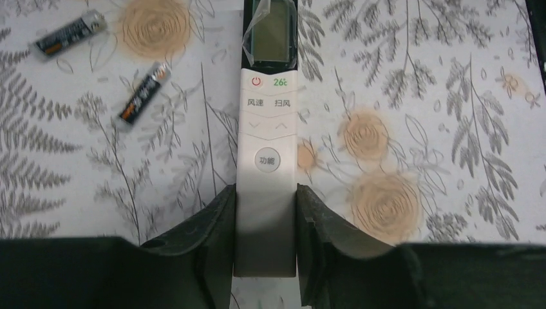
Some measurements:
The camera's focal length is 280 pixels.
Need depth of the spot at pixel 44,89 from the camera.

6.3 inches

Can you tell if the spot at pixel 13,212 is more than 4.1 inches away from the camera? (yes/no)

Yes

What's the depth to the spot at pixel 351,157?

6.2 inches

Range to the spot at pixel 116,147?

6.1 inches

The spot at pixel 338,230 vs the spot at pixel 240,273, which is nearer the lens?

The spot at pixel 338,230

camera to the spot at pixel 247,132 distance pls

5.3 inches

From the spot at pixel 338,230, how far is the spot at pixel 44,89?

7.2 inches

